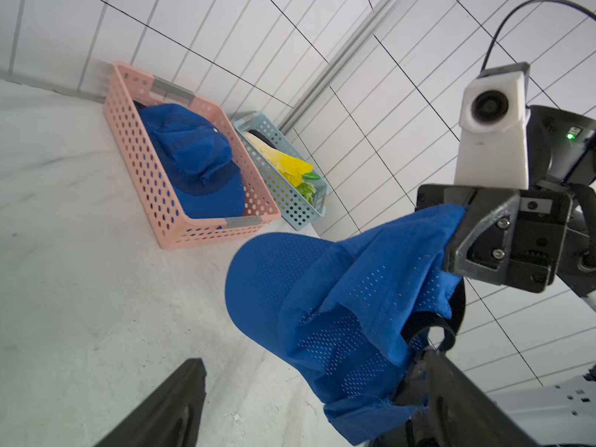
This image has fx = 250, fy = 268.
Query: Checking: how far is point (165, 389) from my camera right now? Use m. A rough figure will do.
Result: 0.08 m
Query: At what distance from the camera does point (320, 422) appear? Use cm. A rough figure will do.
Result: 40 cm
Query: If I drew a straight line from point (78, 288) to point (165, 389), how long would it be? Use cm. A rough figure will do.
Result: 28 cm
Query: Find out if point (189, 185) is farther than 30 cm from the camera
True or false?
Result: true
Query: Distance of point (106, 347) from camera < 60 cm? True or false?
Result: true
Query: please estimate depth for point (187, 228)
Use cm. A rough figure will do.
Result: 35 cm
